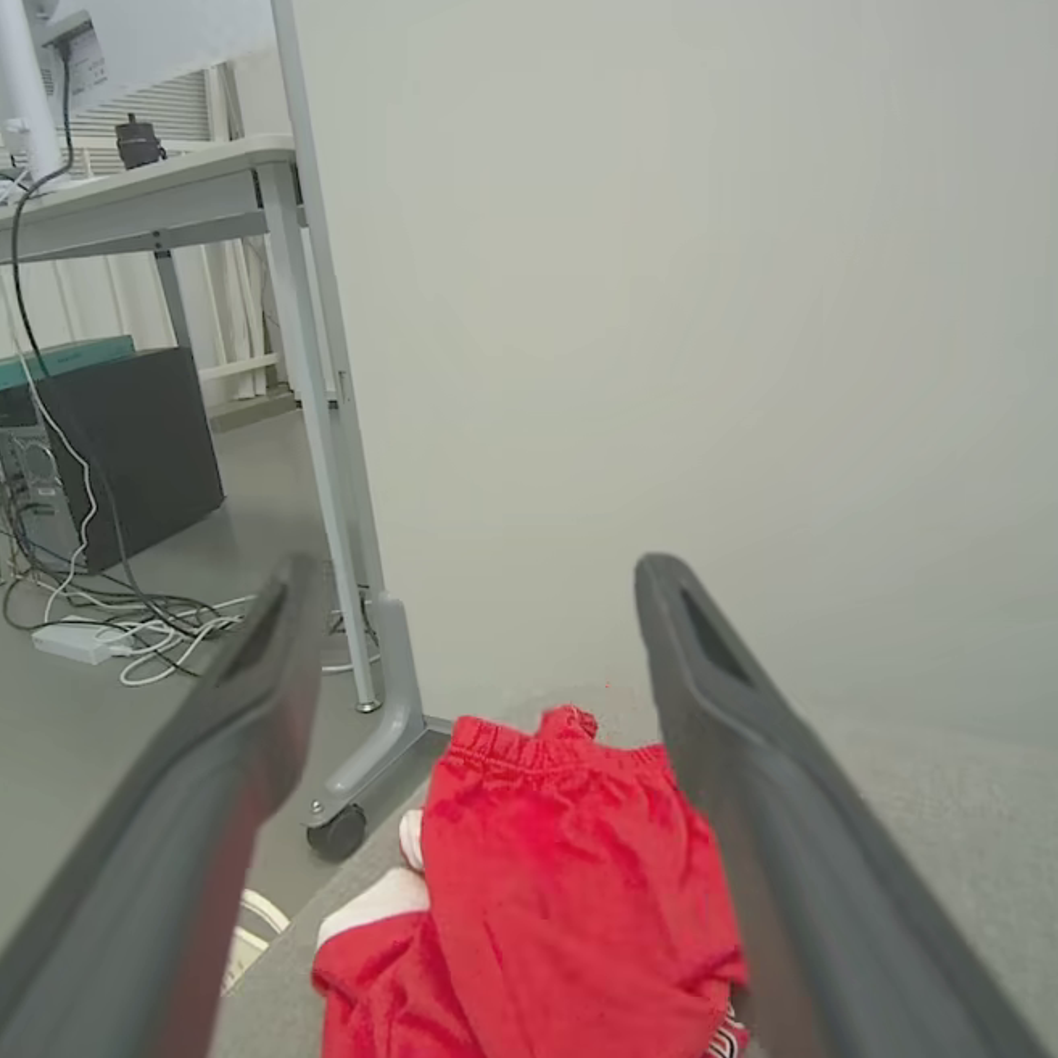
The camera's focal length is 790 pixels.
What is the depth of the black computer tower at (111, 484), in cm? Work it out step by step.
True span ≈ 42.1 cm
Opposite edges: (86, 366), (126, 554)
Span in pixels = √((126 - 86)² + (554 - 366)²) = 192 px
Depth = focal length × true span / span in pixels = 790 × 42.1 / 192 = 173.2 cm
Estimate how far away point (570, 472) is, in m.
0.757
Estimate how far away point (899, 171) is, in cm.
54.5
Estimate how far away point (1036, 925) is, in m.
0.271
